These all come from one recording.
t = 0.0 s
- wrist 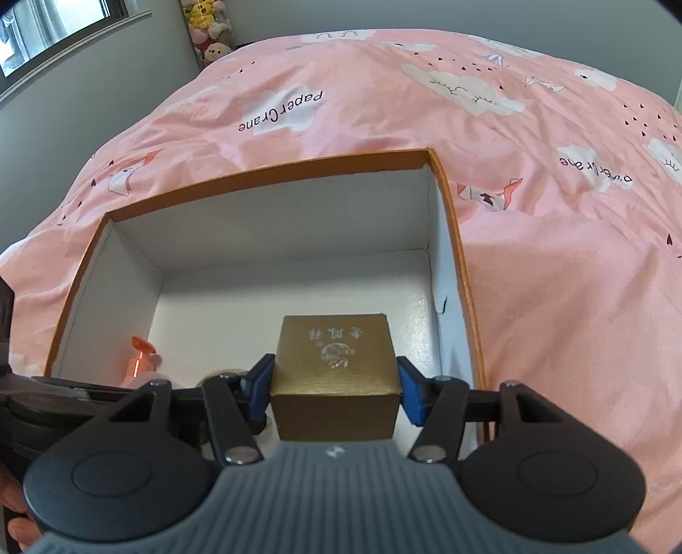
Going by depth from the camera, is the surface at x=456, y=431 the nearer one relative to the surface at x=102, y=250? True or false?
true
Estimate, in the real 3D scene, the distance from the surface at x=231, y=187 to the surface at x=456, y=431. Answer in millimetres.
215 mm
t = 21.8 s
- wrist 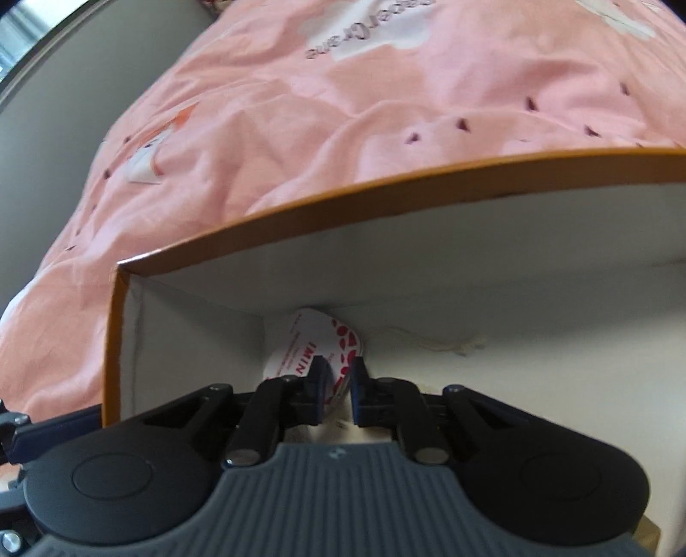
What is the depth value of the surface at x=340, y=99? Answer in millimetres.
252 mm
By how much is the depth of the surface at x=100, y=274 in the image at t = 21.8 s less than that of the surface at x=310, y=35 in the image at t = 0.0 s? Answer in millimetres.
670 mm
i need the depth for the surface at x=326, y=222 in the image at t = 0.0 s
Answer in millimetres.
253 mm
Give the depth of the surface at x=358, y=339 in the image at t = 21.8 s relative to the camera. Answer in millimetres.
170 mm
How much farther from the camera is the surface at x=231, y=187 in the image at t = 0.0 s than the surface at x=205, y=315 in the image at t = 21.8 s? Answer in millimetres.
61 mm
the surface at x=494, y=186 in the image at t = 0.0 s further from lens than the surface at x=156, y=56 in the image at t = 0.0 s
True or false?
false
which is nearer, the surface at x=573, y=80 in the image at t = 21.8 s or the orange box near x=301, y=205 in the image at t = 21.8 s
the orange box near x=301, y=205 in the image at t = 21.8 s
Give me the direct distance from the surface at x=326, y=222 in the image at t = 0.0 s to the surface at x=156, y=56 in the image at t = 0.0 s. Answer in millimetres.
1895 mm
